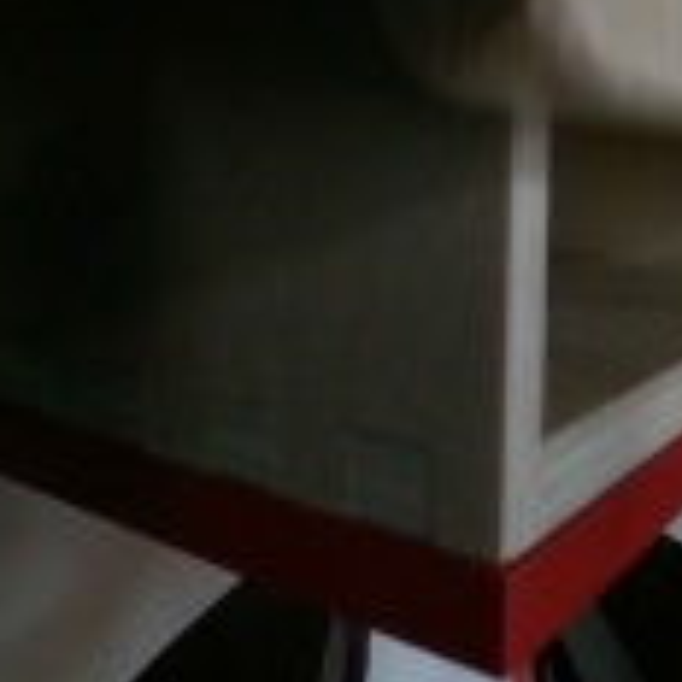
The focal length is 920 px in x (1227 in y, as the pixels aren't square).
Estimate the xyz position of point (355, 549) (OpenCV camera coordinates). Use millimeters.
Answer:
(1, 13, 74)

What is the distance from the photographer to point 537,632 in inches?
2.74

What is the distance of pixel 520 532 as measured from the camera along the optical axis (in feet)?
0.222

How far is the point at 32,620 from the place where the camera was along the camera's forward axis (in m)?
0.135

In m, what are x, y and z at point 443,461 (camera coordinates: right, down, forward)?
(0.008, 0.007, 0.068)

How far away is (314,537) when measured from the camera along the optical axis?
7.6 centimetres

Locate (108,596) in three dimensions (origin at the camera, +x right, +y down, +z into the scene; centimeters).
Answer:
(-3.6, 3.0, 14.5)

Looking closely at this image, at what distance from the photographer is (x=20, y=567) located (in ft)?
0.437

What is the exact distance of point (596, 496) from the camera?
7.7cm

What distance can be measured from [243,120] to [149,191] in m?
0.012

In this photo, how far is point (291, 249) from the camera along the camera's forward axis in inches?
2.98

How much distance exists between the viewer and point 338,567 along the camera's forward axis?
75 millimetres

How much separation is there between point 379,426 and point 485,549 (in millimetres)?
11

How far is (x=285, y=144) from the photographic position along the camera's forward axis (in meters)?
0.075
